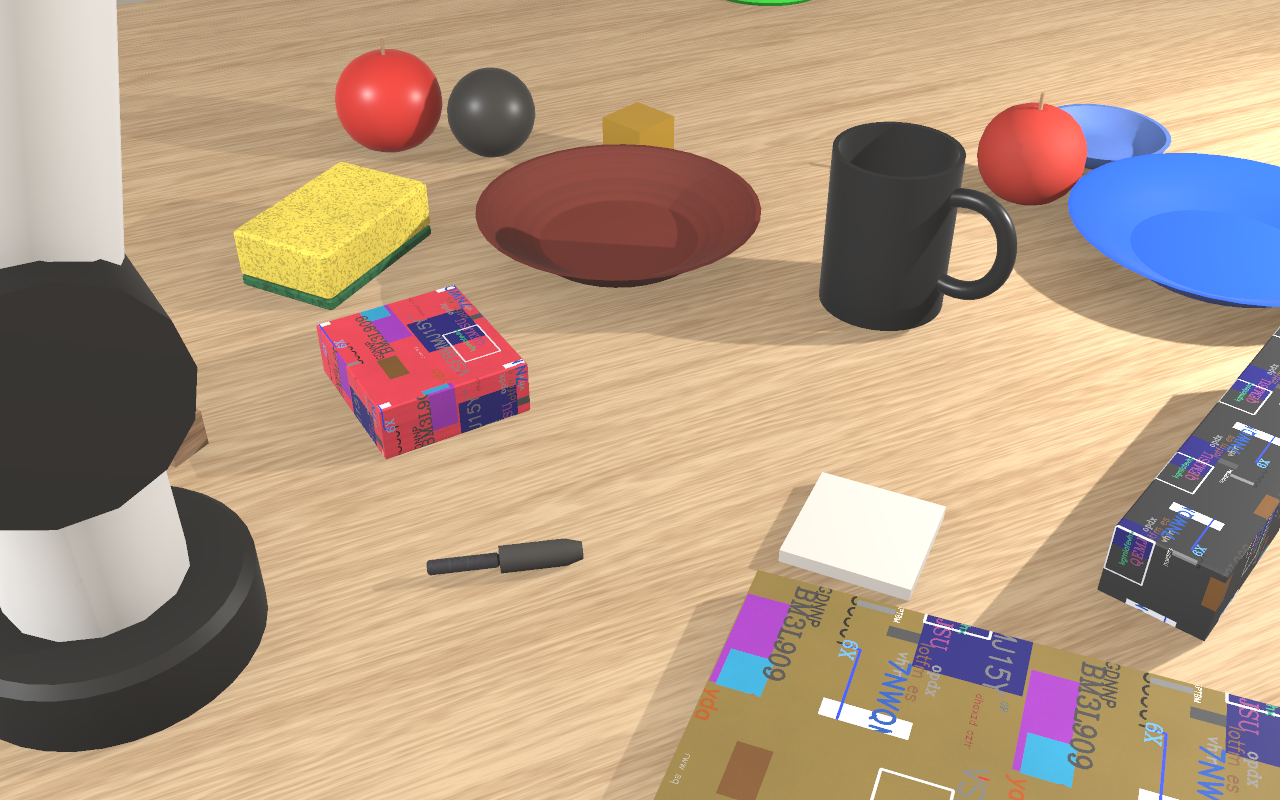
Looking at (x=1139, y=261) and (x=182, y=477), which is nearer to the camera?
(x=182, y=477)

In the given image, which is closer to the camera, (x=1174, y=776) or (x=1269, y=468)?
(x=1174, y=776)

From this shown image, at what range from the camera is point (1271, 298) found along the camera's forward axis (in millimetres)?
715

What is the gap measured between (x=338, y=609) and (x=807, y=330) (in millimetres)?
294

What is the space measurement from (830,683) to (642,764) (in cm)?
7.6

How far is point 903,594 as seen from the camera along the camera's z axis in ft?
1.761

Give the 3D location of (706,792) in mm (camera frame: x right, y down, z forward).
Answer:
(23, 133, 448)

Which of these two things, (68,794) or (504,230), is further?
(504,230)

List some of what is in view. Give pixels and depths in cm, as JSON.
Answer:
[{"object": "box", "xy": [423, 370], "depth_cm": 61.9}, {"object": "sponge", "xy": [333, 234], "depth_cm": 71.2}]

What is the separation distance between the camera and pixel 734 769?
0.456 meters

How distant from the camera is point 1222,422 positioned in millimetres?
574

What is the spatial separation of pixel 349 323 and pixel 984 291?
0.322 metres

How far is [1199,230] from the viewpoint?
0.777 m

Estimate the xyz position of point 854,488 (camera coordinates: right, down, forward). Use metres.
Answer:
(0.095, 0.039, 0.585)

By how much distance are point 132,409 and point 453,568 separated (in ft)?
0.540

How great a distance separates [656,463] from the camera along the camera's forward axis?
0.609 metres

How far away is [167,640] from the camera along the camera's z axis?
473 millimetres

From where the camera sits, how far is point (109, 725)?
1.534 ft
